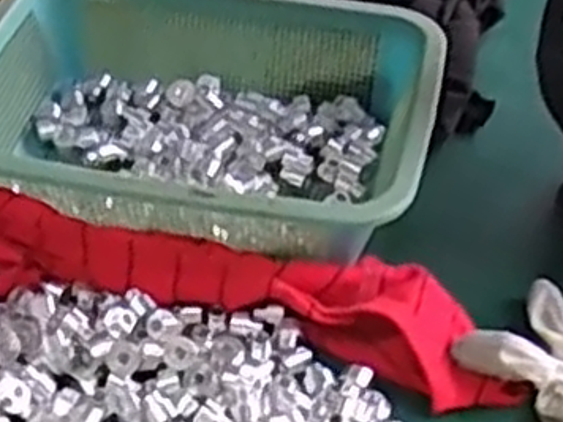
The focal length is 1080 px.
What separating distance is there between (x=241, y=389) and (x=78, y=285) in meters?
0.119

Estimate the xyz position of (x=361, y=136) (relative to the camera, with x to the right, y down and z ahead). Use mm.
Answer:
(48, -45, 674)

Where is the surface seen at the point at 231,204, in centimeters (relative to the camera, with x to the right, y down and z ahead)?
(-2.5, -0.3, 54.6)

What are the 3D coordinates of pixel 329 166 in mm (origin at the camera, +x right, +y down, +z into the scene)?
(28, -26, 653)

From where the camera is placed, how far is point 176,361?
1.732 feet

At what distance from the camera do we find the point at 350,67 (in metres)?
0.694

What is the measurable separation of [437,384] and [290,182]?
0.531 ft

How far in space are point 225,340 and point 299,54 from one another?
0.231m

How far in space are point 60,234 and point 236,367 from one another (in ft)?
0.393

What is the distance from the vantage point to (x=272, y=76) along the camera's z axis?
72.0 centimetres

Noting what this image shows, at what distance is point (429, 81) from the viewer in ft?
2.043

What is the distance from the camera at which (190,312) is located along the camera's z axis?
1.864 ft

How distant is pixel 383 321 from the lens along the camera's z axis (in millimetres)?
559

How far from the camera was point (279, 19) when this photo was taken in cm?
70.9

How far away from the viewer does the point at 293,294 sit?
0.558m

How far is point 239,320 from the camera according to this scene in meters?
0.567

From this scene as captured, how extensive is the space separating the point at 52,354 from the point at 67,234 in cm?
7.1

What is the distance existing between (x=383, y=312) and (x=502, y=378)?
6.7 centimetres
